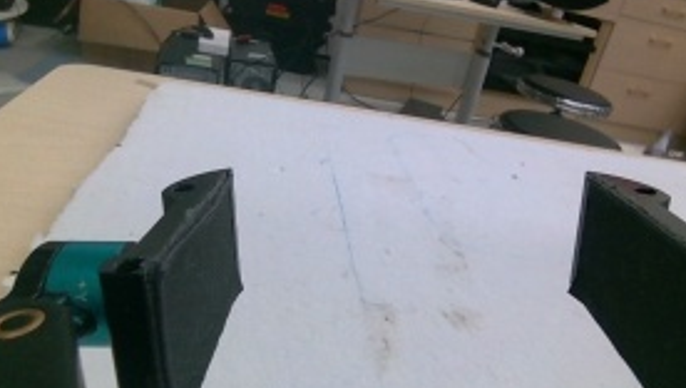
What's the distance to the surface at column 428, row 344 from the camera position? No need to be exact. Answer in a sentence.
The range from the camera to the surface at column 428, row 344 is 22 centimetres.
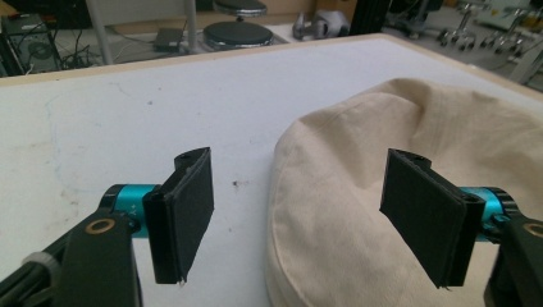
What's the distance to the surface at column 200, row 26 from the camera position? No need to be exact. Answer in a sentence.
The range from the camera to the surface at column 200, row 26 is 246 centimetres.
